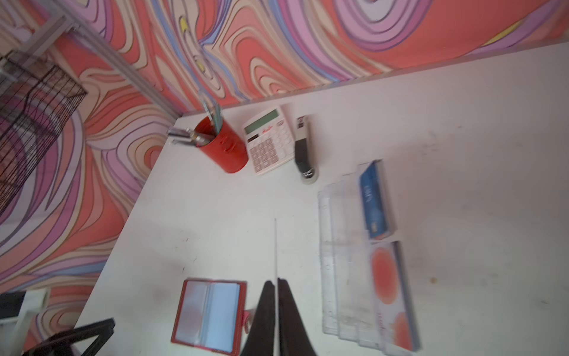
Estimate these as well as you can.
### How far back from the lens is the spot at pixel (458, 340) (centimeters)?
About 23.4 cm

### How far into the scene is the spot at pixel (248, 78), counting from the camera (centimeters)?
About 59.6 cm

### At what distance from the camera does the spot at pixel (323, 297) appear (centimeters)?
About 31.3 cm

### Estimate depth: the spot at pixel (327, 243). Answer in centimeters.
About 34.5 cm

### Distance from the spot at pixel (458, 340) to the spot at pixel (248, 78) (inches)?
About 25.7 in

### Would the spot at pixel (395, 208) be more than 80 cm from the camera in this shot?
No

